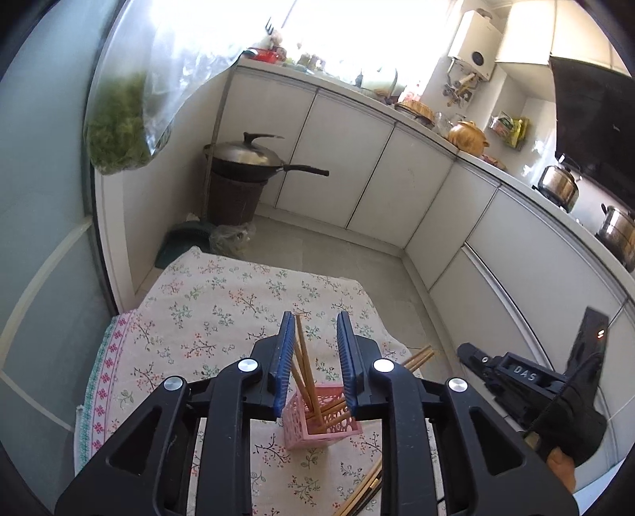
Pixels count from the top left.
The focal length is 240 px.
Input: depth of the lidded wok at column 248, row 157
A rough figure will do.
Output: 82 cm.
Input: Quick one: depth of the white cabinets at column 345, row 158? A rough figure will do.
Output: 111 cm.
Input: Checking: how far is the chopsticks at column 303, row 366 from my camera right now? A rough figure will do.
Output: 26 cm.
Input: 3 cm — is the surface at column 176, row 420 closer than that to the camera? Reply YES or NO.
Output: NO.
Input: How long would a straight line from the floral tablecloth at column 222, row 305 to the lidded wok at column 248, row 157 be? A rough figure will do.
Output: 61 cm.
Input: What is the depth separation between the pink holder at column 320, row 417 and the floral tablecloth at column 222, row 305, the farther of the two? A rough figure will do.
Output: 17 cm.
